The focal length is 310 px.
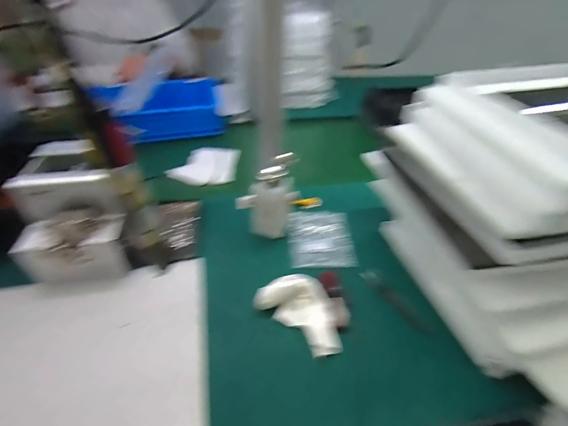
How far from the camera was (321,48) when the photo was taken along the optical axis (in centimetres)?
86.2

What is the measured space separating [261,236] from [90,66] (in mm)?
562

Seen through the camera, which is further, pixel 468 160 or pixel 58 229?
pixel 58 229

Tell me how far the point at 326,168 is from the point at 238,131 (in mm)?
296

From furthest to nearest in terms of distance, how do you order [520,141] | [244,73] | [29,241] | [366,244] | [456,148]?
[244,73] > [366,244] > [29,241] > [456,148] > [520,141]

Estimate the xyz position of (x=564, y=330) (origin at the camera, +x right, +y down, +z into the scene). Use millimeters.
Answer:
(298, 124, 327)

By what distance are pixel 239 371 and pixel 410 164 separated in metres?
0.358

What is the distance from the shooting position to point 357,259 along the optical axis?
1.670 ft

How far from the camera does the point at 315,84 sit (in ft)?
3.068

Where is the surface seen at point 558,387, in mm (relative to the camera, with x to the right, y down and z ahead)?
(261, 166, 292)

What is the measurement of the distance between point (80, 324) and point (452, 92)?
58.5 cm

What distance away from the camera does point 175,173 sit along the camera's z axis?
2.324ft

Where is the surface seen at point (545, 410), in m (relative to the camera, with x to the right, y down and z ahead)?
(0.297, 0.225, 0.350)

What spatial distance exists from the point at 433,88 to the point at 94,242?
0.515m

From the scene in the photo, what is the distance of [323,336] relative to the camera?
39.3 centimetres

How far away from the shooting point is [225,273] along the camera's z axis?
49.4 centimetres

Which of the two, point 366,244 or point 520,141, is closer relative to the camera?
point 520,141

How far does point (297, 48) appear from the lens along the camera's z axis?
0.809 metres

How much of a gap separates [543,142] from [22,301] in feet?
2.168

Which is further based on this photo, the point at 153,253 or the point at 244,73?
the point at 244,73

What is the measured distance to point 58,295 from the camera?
437 millimetres

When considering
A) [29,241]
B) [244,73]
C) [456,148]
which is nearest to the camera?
[456,148]

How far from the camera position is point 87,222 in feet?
1.401
